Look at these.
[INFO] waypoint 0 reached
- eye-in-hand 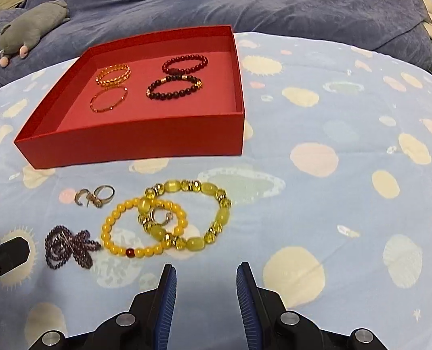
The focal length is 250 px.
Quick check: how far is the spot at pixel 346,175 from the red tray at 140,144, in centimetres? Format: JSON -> {"result_cm": 19.3}
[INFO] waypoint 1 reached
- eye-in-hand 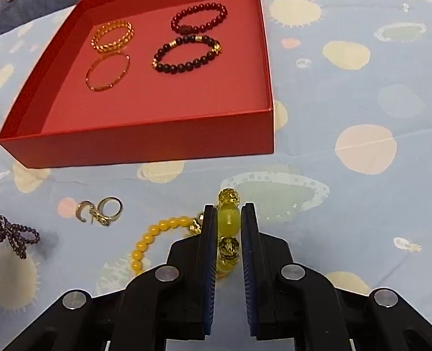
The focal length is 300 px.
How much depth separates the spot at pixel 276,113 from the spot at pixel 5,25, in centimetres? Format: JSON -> {"result_cm": 58.1}
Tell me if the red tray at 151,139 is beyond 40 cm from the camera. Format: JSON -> {"result": false}
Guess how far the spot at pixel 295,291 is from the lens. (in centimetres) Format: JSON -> {"result_cm": 7.2}
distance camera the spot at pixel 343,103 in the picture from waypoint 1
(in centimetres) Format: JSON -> {"result_cm": 22.6}
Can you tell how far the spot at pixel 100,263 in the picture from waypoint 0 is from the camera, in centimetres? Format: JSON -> {"result_cm": 17.4}
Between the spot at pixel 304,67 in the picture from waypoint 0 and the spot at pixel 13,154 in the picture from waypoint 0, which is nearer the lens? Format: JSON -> {"result": "spot at pixel 13,154 in the picture from waypoint 0"}
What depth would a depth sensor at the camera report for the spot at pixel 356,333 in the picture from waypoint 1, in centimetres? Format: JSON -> {"result_cm": 6.4}
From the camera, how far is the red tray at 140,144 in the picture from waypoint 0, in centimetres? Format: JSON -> {"result_cm": 21.9}
